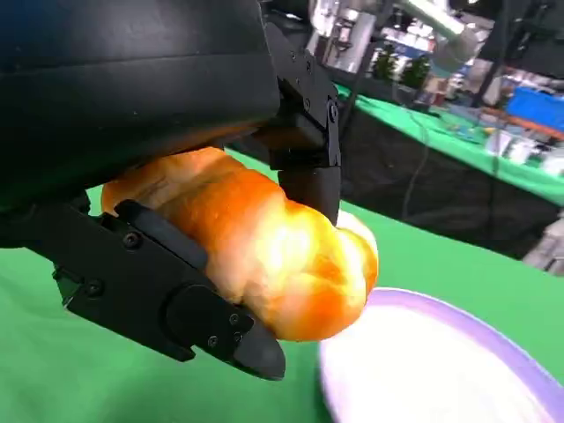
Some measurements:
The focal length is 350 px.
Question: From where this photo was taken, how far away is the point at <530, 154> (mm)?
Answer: 918

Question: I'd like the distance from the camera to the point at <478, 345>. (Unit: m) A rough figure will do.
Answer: 0.30

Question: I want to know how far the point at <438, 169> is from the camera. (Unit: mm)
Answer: 926

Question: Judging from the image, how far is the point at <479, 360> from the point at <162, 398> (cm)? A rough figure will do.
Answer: 25

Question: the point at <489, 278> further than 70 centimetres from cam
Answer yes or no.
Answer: No.

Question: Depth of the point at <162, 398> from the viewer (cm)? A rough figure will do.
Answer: 20

